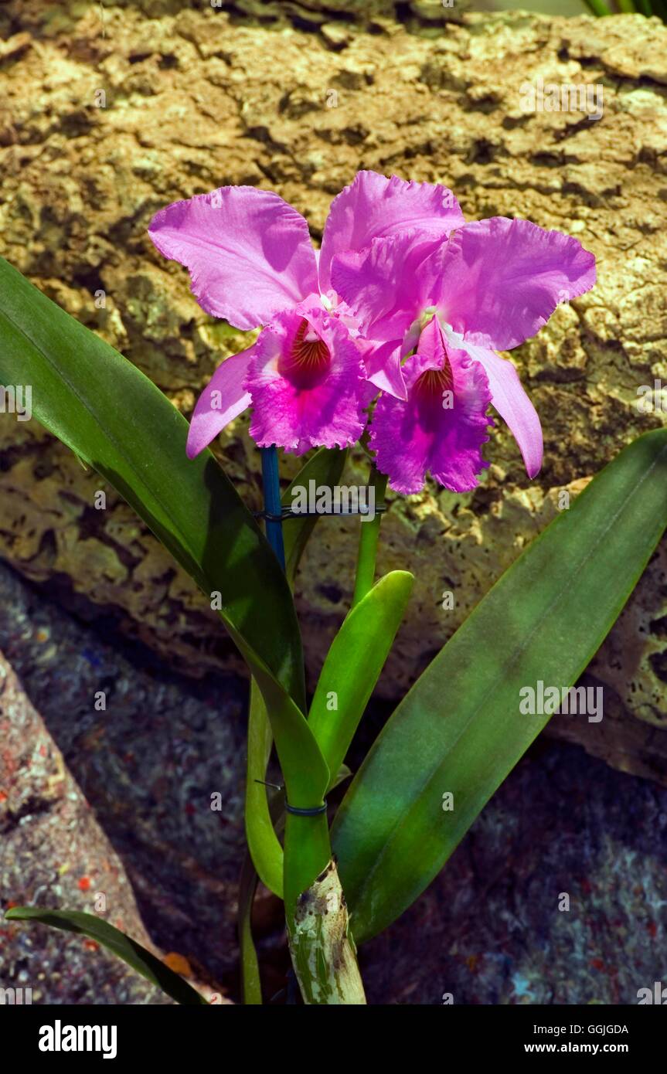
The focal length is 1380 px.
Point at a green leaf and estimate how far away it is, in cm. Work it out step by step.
Position in the image: (358, 665)
Opposite edges: (321, 751), (396, 570)
Size in the image = sqrt((396 - 321)**2 + (751 - 570)**2) = 196 px
True size ~ 9.0 cm
Distance = focal length * true size / size in the image = 1380 * 9.0 / 196 = 63.4 cm
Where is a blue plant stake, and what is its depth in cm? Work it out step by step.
Position in the image: (273, 501)
Opposite edges: (267, 448), (283, 569)
Size in the image = sqrt((283 - 267)**2 + (569 - 448)**2) = 122 px
True size ~ 5.8 cm
Distance = focal length * true size / size in the image = 1380 * 5.8 / 122 = 65.6 cm
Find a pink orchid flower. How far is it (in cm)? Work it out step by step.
Position in the image: (289, 303)
Opposite edges: (253, 436), (360, 172)
Size in the image = sqrt((360 - 253)**2 + (436 - 172)**2) = 285 px
True size ~ 12.2 cm
Distance = focal length * true size / size in the image = 1380 * 12.2 / 285 = 59.1 cm
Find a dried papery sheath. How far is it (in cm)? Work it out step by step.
Position in the image: (325, 945)
Opposite edges: (320, 873), (332, 1005)
Size in the image = sqrt((332 - 320)**2 + (1005 - 873)**2) = 133 px
True size ~ 6.1 cm
Distance = focal length * true size / size in the image = 1380 * 6.1 / 133 = 63.3 cm
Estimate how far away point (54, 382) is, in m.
0.646
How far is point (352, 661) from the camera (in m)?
0.635
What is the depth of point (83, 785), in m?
0.815
